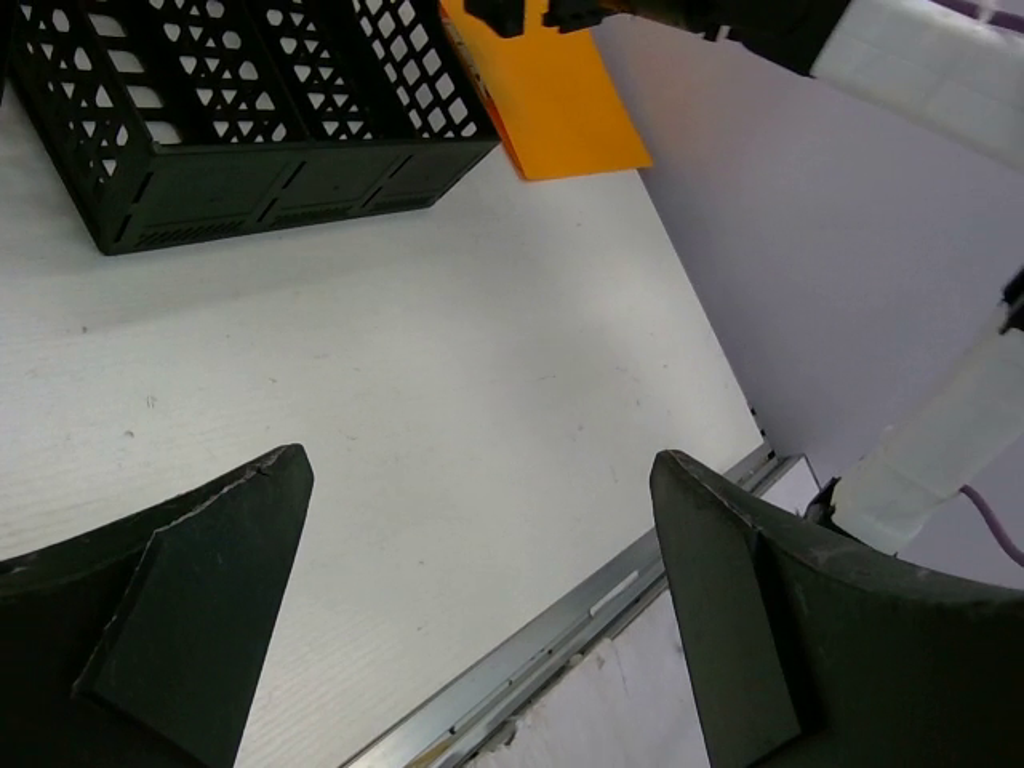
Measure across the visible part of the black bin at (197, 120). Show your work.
True span ≈ 27.0 cm
Edges: (36, 127), (492, 127)
Span in pixels = 492 - 36 = 456 px
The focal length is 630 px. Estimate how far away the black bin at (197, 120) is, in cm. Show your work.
Depth = focal length × true span / span in pixels = 630 × 27.0 / 456 = 37.3 cm
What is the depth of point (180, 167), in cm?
27.8
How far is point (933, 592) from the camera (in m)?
0.06
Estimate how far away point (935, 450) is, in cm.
44.0
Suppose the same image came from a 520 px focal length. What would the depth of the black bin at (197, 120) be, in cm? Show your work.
Depth = focal length × true span / span in pixels = 520 × 27.0 / 456 = 30.8 cm
